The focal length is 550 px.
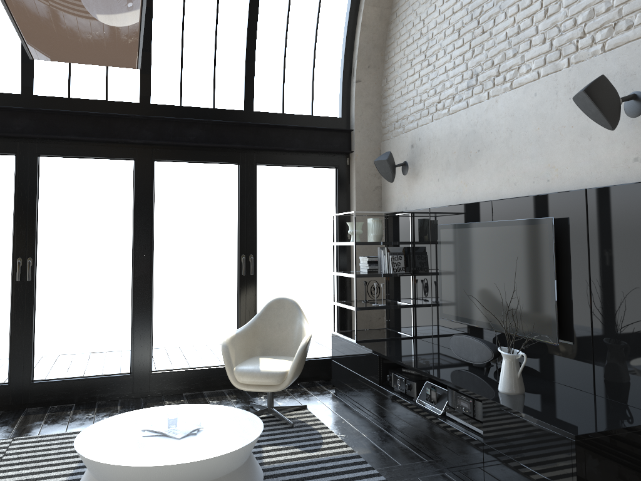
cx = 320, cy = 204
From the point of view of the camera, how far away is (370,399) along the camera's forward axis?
451cm

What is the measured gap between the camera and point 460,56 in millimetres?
4611

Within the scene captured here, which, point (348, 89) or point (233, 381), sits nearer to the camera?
point (233, 381)

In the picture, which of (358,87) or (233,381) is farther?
(358,87)

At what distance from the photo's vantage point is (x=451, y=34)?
4.75 metres

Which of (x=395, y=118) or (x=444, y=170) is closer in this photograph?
(x=444, y=170)

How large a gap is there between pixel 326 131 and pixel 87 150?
2.37 m

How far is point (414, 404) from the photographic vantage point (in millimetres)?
3861

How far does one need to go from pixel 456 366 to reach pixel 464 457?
71 centimetres

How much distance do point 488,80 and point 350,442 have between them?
2.87 m

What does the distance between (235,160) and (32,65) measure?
201 centimetres

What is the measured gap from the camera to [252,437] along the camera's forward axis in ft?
10.5

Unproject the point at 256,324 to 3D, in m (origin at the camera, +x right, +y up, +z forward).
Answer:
(-0.56, -1.07, 4.92)

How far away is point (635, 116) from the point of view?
301 centimetres

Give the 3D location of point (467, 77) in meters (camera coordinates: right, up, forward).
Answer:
(1.20, 1.03, 4.50)

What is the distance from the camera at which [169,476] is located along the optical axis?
112 inches

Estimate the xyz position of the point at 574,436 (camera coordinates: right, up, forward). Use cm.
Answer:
(114, -104, 248)

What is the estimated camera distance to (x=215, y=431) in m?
3.29

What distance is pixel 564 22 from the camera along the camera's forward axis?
3.51 m

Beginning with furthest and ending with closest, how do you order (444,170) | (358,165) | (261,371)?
(358,165), (444,170), (261,371)

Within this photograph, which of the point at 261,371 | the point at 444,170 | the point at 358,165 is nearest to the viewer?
the point at 261,371

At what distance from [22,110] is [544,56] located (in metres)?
4.34

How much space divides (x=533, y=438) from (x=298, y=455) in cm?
163
